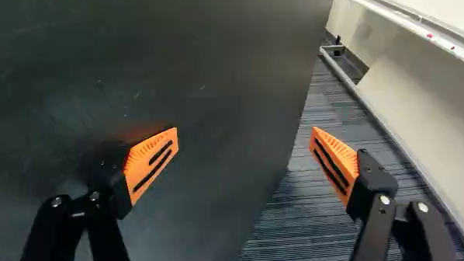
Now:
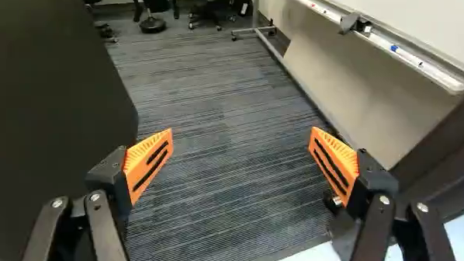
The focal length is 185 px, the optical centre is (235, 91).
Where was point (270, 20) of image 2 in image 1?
[337, 37]
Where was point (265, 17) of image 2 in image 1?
[330, 33]
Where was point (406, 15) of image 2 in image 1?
out of view
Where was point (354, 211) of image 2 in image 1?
on the gripper
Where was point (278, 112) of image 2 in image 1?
hidden
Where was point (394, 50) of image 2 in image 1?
out of view
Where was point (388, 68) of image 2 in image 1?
out of view
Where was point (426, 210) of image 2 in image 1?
on the gripper
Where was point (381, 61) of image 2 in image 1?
out of view
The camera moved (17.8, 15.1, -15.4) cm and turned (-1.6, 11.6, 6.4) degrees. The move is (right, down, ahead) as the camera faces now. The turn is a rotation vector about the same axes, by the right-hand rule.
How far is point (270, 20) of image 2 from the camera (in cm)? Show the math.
Same point in image 1: (337, 37)
Lens distortion: small
Without the rotation = (337, 37) rotated by (1.6, -11.6, -6.4) degrees = (287, 28)
Disparity in x = 287 - 270 = 17 px
Pixels from centre = 287 - 235 = 52 px
Depth = (focal length * move right - pixels from centre * move ahead) / disparity = (185 * 17.8 - 52 * (-15.4)) / 17 = (3293 - (-800.8)) / 17 = 4093.8 / 17 = 240.8 cm
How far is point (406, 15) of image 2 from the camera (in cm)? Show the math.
Same point in image 1: out of view, so can't triangulate
Estimated depth ~ 65.3 cm
